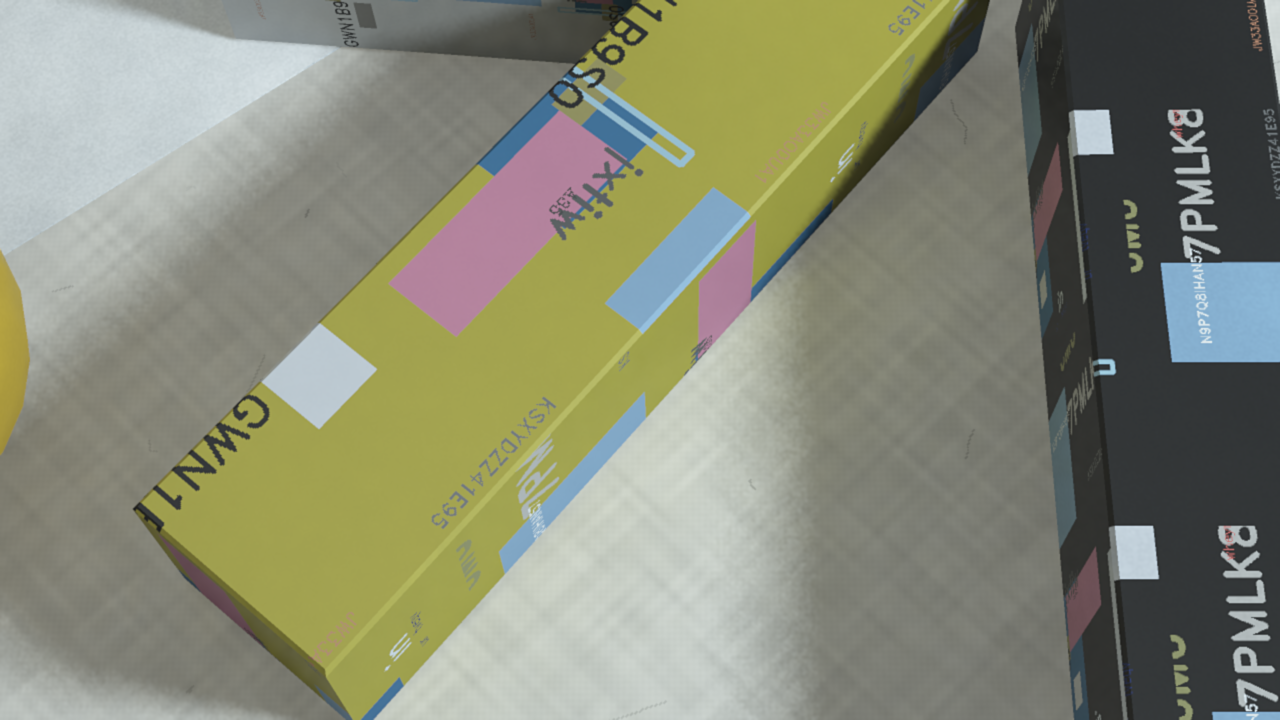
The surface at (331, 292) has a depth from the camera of 15.2 in.
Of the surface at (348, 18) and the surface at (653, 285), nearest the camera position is the surface at (653, 285).
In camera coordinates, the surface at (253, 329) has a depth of 15.1 in.
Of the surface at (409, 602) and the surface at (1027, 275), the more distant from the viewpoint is the surface at (1027, 275).
